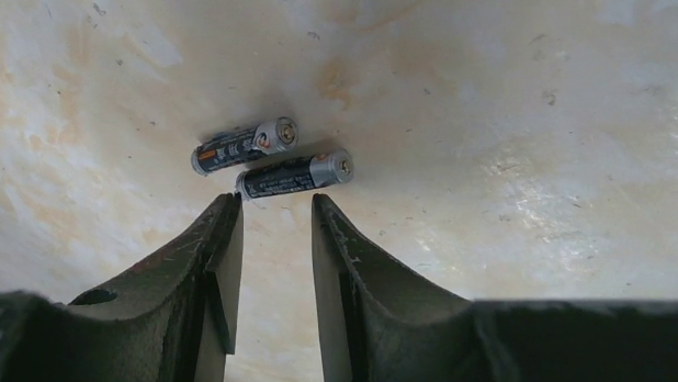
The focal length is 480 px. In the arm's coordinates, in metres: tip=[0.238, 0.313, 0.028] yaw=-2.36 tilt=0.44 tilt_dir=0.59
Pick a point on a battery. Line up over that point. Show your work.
Battery: pixel (239, 147)
Going straight down, the gripper lands at: (282, 186)
Gap right in the image ≈ -0.013 m
Gap up in the image ≈ 0.016 m
Image right, in the arm's axes = (cos(yaw), sin(yaw)) = (cos(-2.36), sin(-2.36)) = (-0.710, -0.704)
Image up, in the arm's axes = (-sin(yaw), cos(yaw)) = (0.704, -0.710)
Move = gap right × image right + gap up × image up = -0.013 × (-0.710, -0.704) + 0.016 × (0.704, -0.710) = (0.020, -0.002) m
New position = tip + move = (0.238, 0.313) + (0.020, -0.002) = (0.258, 0.311) m
Length of the move = √(0.020² + (-0.002)²) = 0.02010 m
Lined up before the move (within 0.02 m)? 0.02010 ≥ 0.02, so no
